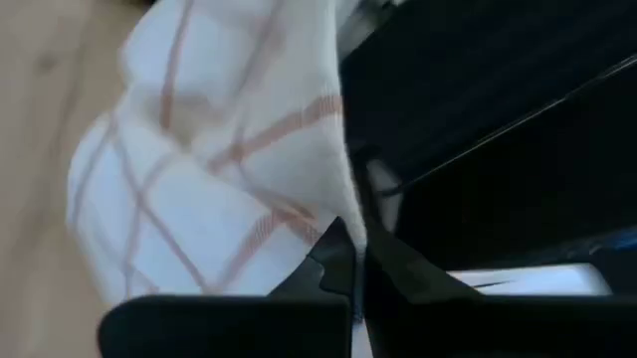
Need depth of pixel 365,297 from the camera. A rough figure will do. Maybe 3 in.
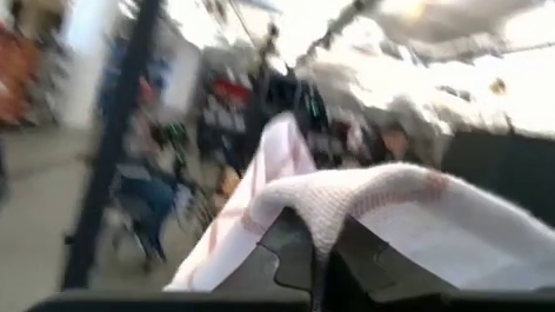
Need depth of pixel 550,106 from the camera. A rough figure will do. Maybe 154 in.
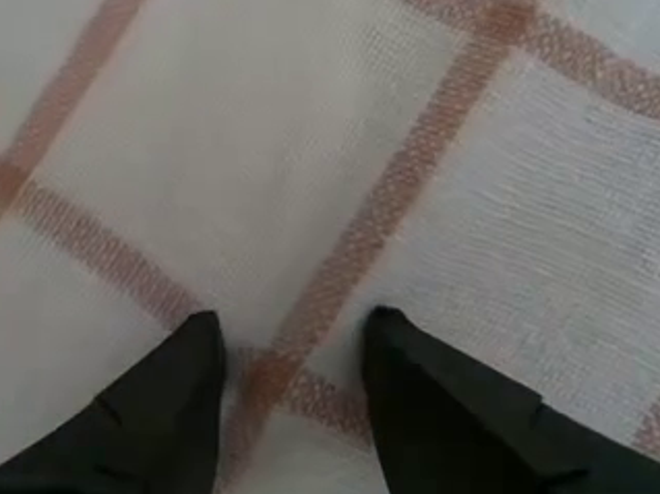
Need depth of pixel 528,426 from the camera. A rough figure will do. Maybe 3 in.
